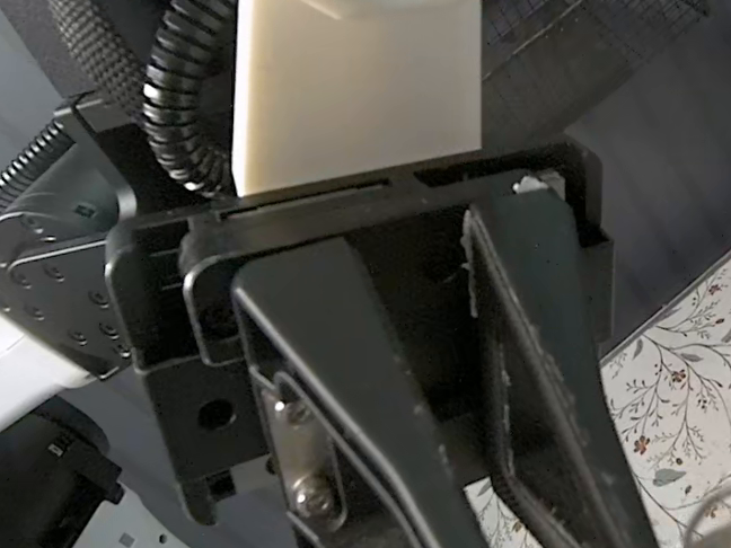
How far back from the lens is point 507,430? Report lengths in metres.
0.157 m
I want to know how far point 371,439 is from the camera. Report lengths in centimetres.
11.8 cm
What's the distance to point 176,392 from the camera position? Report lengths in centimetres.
16.4 cm
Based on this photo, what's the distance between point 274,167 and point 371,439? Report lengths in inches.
2.4 in
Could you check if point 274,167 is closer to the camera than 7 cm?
No
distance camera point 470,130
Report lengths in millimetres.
162 mm
